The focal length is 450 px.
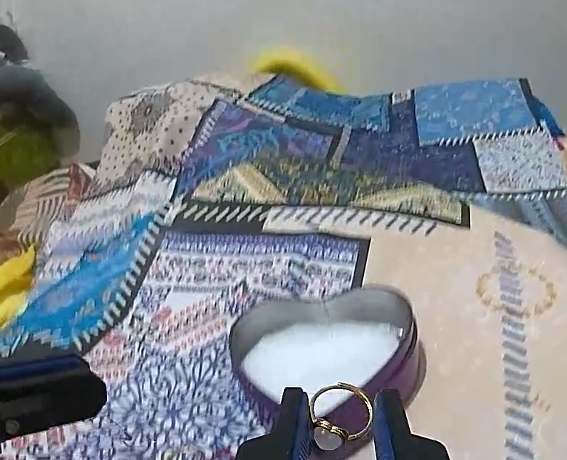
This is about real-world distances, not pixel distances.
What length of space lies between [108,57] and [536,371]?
171.7 cm

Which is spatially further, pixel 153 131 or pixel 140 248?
pixel 153 131

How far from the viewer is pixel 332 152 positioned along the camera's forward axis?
672mm

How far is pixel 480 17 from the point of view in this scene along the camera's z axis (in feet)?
3.924

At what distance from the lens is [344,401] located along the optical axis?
18.0cm

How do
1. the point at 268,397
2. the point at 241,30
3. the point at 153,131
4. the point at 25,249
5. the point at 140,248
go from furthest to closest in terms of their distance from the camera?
the point at 241,30 > the point at 25,249 > the point at 153,131 > the point at 140,248 > the point at 268,397

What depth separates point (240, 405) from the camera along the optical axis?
9.16 inches

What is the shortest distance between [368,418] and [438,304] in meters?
0.115

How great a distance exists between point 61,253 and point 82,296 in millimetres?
320

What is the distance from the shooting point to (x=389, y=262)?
311mm

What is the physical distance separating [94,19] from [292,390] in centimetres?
173.7

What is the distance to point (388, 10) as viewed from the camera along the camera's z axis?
126.4 cm

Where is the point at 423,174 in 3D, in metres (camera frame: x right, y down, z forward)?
(0.189, -0.079, 0.591)

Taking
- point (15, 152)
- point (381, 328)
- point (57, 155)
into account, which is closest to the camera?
point (381, 328)

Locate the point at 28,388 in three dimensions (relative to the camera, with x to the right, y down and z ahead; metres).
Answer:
(-0.082, 0.046, 0.119)

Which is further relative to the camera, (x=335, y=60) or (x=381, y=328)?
(x=335, y=60)

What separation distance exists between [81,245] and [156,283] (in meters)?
0.320

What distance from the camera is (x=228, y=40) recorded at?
4.680 feet

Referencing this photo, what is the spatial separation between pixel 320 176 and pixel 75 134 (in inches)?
65.98

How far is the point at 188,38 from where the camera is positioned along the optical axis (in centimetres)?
144.6

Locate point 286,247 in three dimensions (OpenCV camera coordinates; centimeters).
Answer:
(0.2, 1.3, 33.3)

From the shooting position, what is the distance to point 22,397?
11.7 centimetres

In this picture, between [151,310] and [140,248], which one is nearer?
[151,310]
